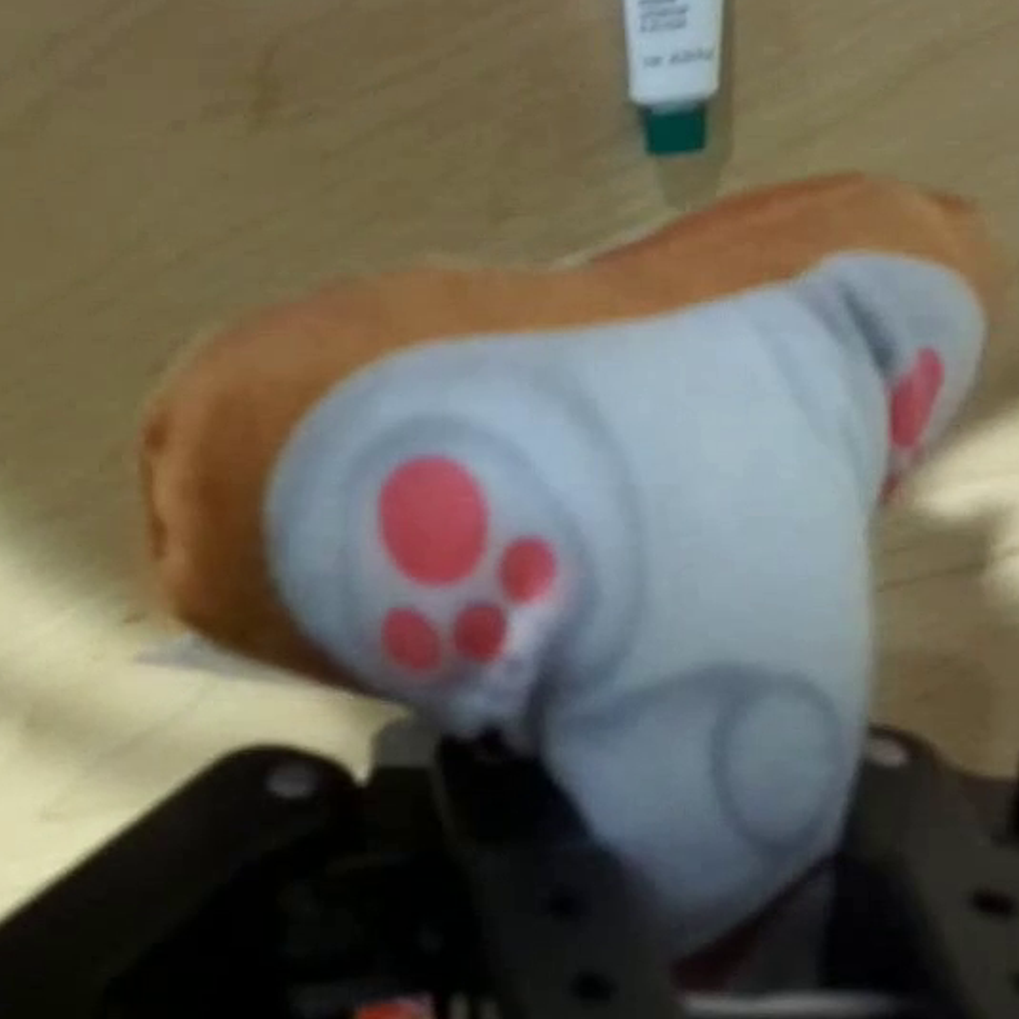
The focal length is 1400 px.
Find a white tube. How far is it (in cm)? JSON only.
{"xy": [671, 82], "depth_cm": 25.1}
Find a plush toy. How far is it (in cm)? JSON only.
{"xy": [519, 482], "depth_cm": 11.0}
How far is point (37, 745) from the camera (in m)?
0.341
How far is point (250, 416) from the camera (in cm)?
11.9
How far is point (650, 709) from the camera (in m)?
0.112
